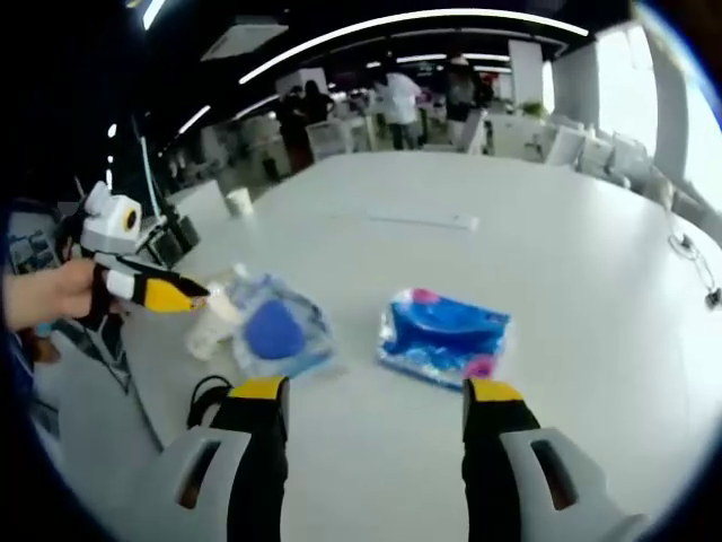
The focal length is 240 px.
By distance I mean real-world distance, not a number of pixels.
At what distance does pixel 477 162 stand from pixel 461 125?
1858 millimetres

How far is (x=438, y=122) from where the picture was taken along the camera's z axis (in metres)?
2.845

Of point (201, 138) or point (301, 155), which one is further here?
point (201, 138)

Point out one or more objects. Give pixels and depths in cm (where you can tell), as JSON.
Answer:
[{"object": "tissue pack", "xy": [443, 335], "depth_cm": 23.5}, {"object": "paper cup", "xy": [238, 201], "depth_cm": 64.8}, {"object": "clear pack", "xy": [282, 333]}]

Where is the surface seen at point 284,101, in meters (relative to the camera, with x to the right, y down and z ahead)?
(-1.210, -2.416, 2.501)

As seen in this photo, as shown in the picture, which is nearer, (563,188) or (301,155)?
(563,188)

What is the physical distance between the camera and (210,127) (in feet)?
10.854

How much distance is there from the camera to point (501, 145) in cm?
224.7

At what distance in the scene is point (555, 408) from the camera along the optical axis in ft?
0.529

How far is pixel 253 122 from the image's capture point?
3.699m

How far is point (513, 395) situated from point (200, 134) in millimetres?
5519

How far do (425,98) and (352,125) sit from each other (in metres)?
1.131

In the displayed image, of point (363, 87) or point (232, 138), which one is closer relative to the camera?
point (363, 87)

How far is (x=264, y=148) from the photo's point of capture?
3879mm

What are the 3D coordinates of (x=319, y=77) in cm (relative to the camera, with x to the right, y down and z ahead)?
(-97.7, -369.5, 324.3)

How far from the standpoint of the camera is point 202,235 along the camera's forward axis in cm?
166.0

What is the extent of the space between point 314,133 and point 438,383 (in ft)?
9.687

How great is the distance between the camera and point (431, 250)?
1.266ft
